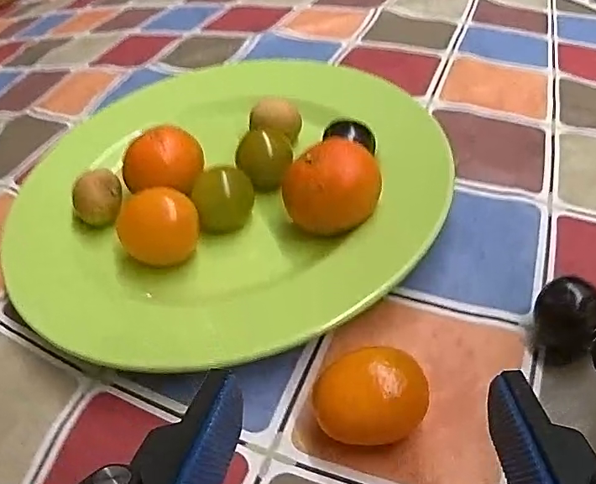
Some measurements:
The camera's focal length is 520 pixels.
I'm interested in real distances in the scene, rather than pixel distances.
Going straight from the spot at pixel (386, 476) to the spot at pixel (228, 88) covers 24.1 cm.
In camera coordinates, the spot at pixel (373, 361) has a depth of 14.8 cm.
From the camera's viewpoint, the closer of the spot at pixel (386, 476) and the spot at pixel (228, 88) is the spot at pixel (386, 476).
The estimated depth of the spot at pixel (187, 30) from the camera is 43.9 cm.
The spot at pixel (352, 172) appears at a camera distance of 20.0 cm.
